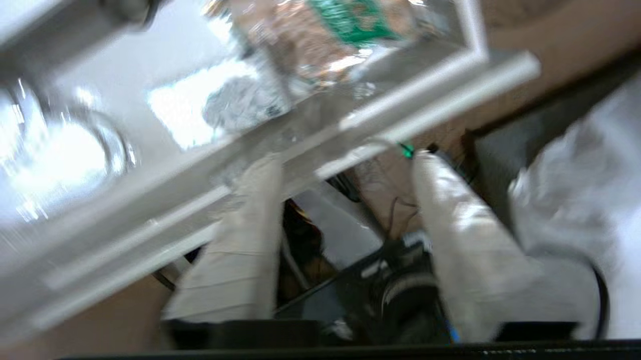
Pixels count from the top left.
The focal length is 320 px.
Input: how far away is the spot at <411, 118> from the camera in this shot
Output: 0.356 m
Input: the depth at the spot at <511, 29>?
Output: 0.912 m
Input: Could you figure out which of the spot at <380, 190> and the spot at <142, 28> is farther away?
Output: the spot at <380, 190>
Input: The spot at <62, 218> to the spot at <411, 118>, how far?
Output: 0.613 m
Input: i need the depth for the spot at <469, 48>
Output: 0.386 m
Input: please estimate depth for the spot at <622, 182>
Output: 0.591 m
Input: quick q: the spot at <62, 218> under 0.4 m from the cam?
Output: no
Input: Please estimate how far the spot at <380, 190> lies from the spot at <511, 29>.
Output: 0.610 m
